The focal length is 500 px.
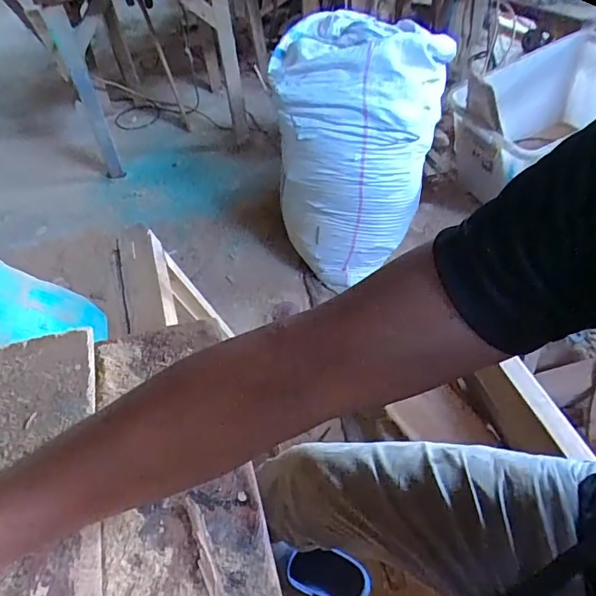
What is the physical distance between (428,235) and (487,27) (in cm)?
72.0

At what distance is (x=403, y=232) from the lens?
5.167 feet

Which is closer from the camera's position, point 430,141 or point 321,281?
point 430,141

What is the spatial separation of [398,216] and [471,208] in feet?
1.17

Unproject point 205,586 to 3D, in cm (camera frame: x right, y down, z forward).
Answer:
(-6.5, 20.2, 35.0)

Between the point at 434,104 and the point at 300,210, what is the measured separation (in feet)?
1.54

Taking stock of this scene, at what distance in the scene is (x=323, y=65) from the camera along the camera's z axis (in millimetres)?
1249

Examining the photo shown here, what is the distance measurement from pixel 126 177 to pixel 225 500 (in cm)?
185.7

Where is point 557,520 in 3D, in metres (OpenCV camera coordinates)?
(0.281, 0.240, 0.543)

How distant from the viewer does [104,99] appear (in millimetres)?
2385

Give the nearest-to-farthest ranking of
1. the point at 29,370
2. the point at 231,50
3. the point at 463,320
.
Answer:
the point at 463,320 → the point at 29,370 → the point at 231,50

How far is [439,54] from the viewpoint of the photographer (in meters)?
1.29

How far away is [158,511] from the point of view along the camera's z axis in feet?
1.27

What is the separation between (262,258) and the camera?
177.7 cm

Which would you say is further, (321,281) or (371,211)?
(321,281)

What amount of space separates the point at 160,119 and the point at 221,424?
7.366ft

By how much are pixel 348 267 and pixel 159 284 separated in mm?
779

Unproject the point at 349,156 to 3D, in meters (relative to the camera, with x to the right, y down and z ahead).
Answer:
(0.138, -0.379, 1.342)

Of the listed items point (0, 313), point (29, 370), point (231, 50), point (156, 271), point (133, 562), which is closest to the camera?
point (133, 562)

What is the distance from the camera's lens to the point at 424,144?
140.0 centimetres

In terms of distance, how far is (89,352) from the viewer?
1.602 ft

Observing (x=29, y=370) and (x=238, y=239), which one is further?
(x=238, y=239)

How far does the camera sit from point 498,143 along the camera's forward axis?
4.803 ft
